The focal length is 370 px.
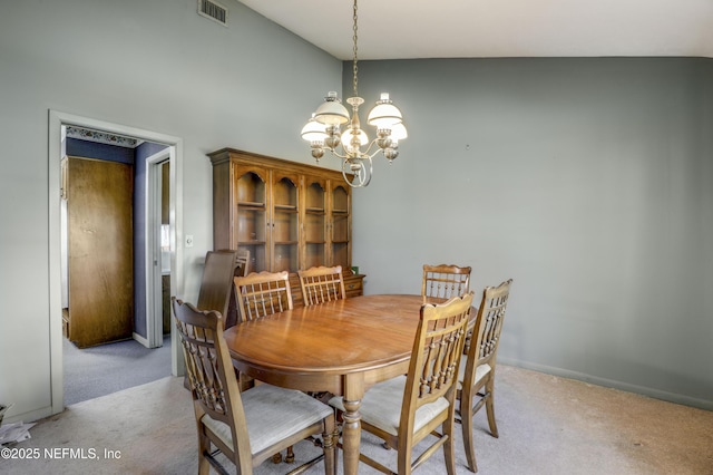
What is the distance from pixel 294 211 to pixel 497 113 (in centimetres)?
227

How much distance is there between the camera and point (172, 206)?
10.5 feet

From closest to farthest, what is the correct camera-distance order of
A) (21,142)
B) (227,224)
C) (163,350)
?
(21,142) < (227,224) < (163,350)

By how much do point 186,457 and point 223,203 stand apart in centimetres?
194

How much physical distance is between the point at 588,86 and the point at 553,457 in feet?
9.76

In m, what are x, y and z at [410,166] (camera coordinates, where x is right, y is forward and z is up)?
(0.61, 4.13, 0.80)

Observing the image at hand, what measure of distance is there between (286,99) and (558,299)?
3.42m

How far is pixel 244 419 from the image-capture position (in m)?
1.41

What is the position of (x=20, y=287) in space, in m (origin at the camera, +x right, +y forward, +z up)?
(-2.24, 2.44, -0.33)

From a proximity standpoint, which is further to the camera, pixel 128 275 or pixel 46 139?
pixel 128 275

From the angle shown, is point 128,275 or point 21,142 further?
point 128,275

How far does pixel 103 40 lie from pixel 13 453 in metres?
2.78

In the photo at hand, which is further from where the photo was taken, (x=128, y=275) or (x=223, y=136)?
(x=128, y=275)

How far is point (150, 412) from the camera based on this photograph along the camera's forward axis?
2.65 metres

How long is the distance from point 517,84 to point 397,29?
4.18ft

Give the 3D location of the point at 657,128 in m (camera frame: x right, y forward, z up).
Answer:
(2.43, 2.95, 0.88)

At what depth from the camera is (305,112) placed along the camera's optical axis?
4.24m

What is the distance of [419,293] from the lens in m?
4.16

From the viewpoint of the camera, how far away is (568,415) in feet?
8.61

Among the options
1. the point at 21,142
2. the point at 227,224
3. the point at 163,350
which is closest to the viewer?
the point at 21,142

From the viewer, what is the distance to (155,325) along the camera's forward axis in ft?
13.4

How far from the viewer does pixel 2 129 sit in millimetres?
2348

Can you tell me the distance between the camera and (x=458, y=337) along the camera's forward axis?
1.71 metres
